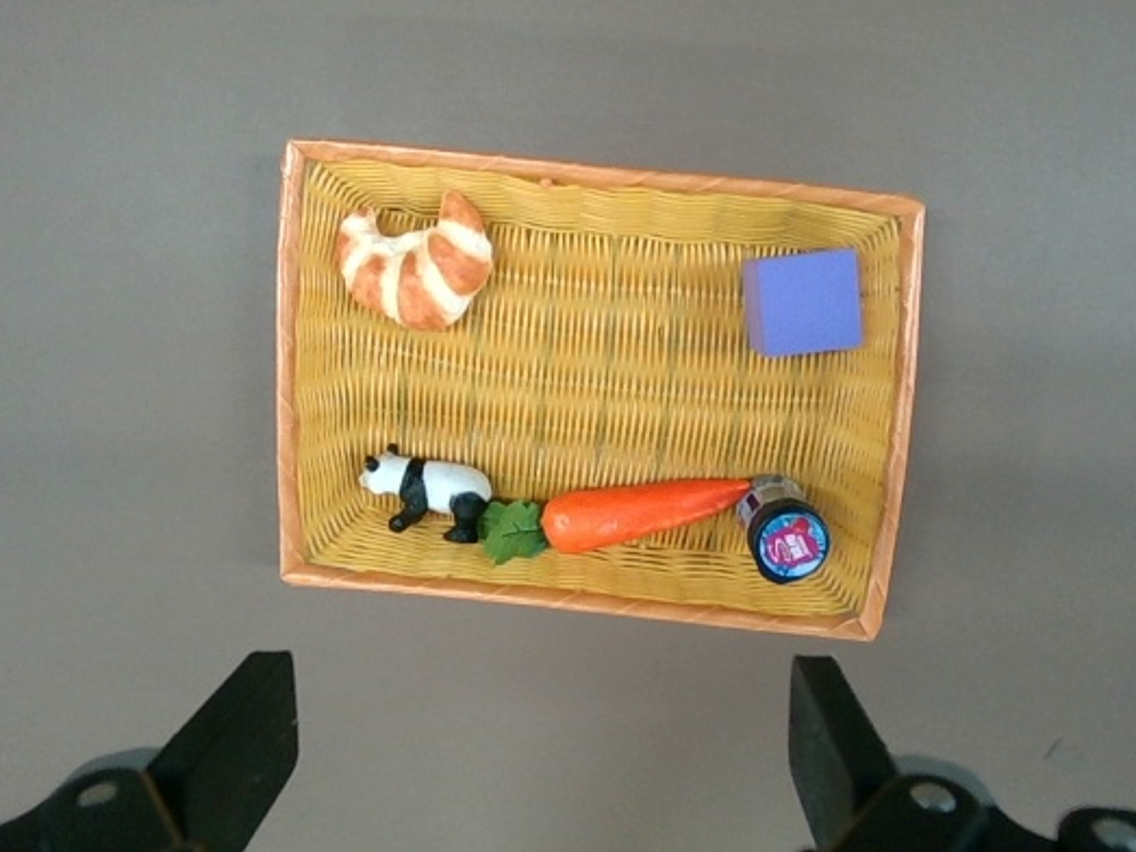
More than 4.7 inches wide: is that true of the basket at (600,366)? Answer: yes
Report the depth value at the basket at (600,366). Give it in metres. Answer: 0.585
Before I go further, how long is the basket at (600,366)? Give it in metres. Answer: 0.396
